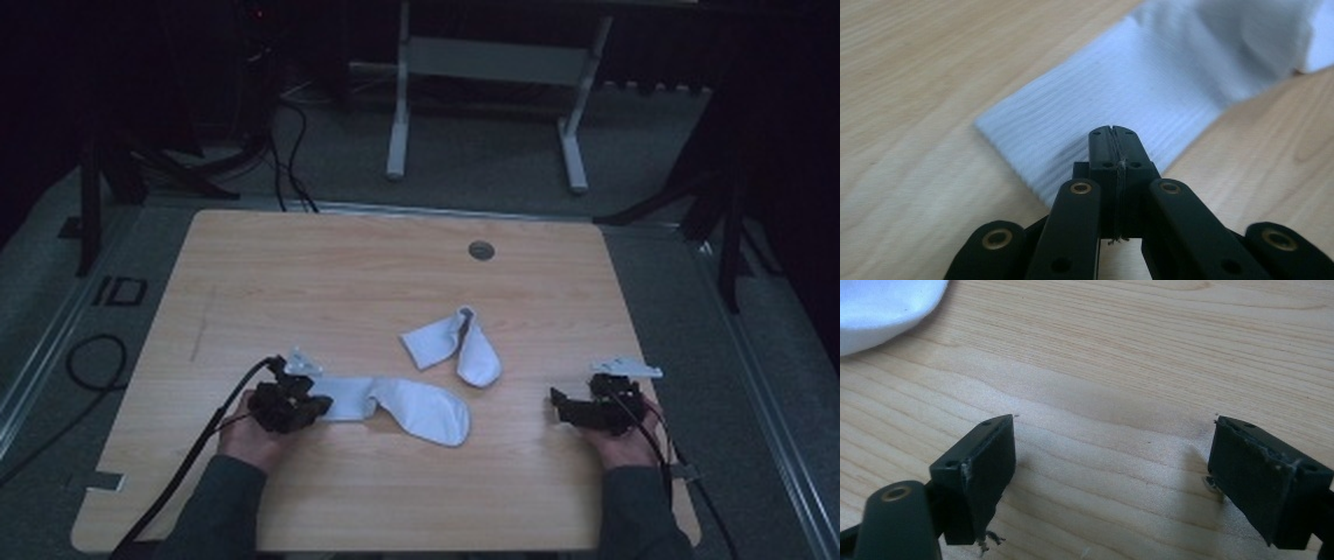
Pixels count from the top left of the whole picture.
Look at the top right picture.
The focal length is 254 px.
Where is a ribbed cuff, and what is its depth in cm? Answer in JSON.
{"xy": [1114, 87], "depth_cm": 12.7}
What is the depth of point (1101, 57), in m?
0.132
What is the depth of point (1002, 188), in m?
0.107
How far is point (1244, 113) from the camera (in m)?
0.131
